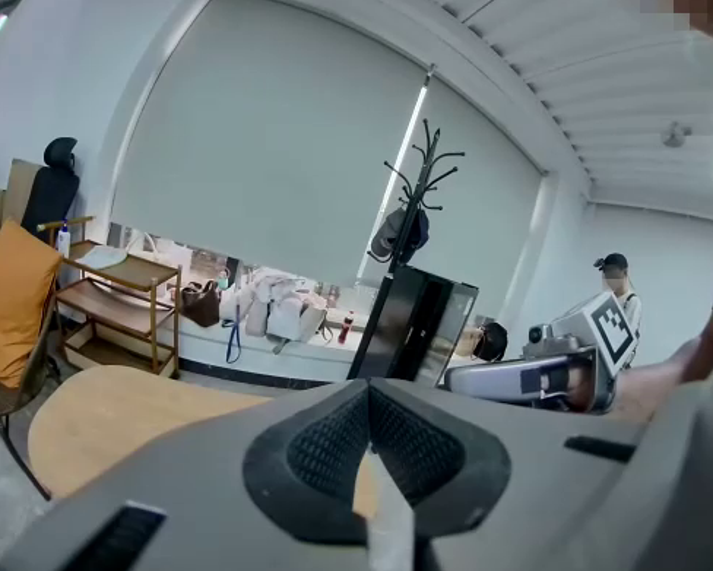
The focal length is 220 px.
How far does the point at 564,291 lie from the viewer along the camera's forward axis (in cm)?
167.1

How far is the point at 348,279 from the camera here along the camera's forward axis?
1.521 m

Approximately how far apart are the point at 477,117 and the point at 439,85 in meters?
0.444

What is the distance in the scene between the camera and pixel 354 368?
1.143 meters

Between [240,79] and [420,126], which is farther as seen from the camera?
[420,126]

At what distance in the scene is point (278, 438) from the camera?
6.5cm

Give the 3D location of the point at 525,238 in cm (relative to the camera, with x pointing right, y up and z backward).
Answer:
(182.3, 47.9, -199.3)

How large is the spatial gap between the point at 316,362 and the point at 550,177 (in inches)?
117.37

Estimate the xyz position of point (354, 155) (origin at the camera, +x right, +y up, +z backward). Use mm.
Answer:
(-17, 835, -1277)

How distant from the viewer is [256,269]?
52.85 inches

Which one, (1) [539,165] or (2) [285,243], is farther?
(1) [539,165]

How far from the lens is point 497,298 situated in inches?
82.13

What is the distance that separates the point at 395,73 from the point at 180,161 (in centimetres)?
154.5

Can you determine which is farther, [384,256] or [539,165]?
[539,165]

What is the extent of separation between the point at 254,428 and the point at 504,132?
2.510 m

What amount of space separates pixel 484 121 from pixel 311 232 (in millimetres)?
1779

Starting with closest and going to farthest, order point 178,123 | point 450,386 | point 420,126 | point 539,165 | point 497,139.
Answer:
point 450,386, point 178,123, point 420,126, point 497,139, point 539,165

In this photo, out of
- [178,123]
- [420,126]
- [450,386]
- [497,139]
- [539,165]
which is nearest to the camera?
[450,386]

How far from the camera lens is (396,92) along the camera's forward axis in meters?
1.206

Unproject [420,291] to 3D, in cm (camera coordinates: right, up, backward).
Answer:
(31.6, -3.2, -107.3)

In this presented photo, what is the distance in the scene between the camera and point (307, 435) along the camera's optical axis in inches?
2.73

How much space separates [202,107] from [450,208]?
73.23 inches

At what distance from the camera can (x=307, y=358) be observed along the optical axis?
54.15 inches
